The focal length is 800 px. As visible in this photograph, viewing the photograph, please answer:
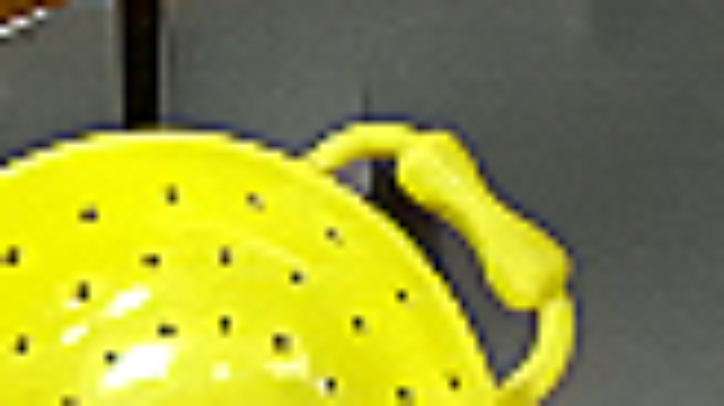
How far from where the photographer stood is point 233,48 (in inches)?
23.01

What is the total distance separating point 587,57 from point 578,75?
0.010 meters

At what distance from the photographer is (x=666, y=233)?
15.38 inches

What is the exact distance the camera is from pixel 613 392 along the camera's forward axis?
0.391 metres

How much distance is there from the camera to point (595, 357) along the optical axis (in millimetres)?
398

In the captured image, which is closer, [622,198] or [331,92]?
[622,198]

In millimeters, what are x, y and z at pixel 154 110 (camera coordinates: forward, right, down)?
(609, -158, -72)

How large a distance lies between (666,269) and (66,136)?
43.1cm

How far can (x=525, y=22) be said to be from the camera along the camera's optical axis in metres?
0.436

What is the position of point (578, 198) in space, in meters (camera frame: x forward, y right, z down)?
(0.413, 0.112, -0.003)

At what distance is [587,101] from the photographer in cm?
41.6

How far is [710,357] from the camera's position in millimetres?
373

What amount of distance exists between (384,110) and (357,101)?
0.047 m

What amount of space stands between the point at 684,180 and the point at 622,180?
0.097 feet

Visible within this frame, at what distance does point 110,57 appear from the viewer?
588mm

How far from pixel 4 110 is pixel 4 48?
0.175ft

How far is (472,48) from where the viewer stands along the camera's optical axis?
448 mm

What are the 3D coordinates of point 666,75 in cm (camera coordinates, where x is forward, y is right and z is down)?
(40.0, 15.5, -6.6)

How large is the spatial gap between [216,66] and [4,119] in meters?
0.181
